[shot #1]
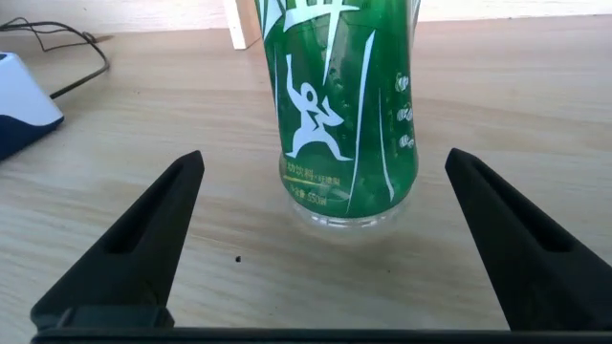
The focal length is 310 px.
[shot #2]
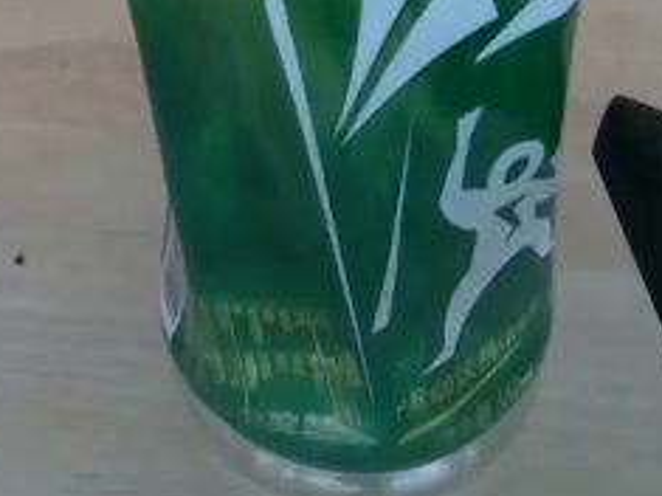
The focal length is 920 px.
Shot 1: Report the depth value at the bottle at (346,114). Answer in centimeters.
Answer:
Approx. 13.6 centimetres.
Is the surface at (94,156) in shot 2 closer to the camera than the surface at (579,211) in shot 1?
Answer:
No.
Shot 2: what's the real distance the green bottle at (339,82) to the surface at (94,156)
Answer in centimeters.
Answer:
Approx. 15.6 centimetres.
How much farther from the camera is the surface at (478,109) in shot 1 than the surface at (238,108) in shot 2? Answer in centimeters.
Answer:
13.8 centimetres.
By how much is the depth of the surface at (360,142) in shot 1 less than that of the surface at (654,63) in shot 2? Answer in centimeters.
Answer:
12.5 centimetres.
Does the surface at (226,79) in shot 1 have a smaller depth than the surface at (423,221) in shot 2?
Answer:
No.
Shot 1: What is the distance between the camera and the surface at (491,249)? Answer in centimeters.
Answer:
Approx. 9.2 centimetres.
